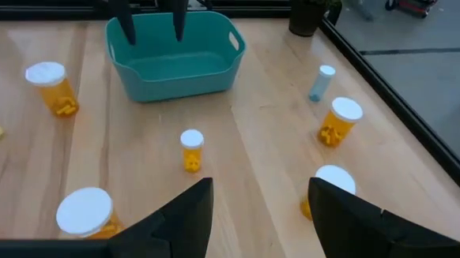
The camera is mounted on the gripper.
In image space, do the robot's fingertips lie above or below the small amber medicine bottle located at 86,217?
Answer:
The robot's fingertips appear above the small amber medicine bottle located at 86,217 in the image.
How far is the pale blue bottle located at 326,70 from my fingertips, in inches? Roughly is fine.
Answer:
roughly 15 inches
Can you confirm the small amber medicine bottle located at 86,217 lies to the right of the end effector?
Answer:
No
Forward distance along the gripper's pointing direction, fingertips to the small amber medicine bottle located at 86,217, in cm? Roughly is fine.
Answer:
Something like 9 centimetres.
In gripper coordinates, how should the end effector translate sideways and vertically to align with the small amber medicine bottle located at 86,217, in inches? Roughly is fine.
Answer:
You'd move 6 inches to the left and 3 inches down.
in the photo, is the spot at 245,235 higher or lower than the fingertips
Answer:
In the photo, the spot at 245,235 appears lower than the fingertips.
